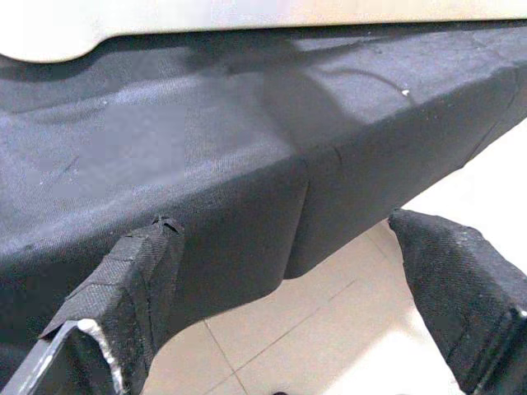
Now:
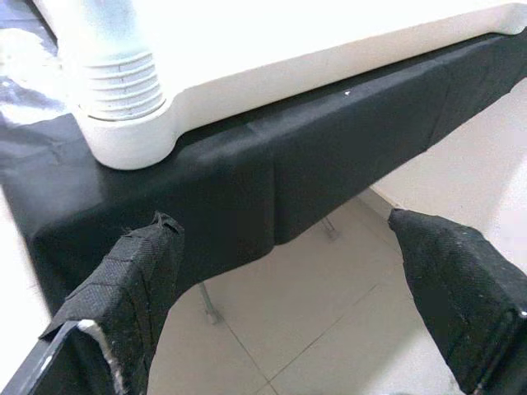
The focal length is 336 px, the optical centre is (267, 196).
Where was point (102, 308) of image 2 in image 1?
on the gripper
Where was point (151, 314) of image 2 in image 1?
on the gripper
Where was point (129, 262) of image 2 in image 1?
on the gripper
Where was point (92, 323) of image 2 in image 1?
on the gripper
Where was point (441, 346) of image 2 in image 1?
on the gripper
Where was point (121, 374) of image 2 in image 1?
on the gripper
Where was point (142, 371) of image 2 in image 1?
on the gripper
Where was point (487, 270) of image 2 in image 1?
on the gripper
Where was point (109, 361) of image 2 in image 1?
on the gripper
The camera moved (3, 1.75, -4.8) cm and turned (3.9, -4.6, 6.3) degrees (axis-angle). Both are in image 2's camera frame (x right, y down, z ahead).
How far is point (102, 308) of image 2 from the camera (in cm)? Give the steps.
Match in image 1: it moves with the camera, so can't triangulate
Estimated depth ≈ 6.0 cm
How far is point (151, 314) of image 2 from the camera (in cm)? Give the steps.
Match in image 1: it moves with the camera, so can't triangulate
Estimated depth ≈ 7.6 cm
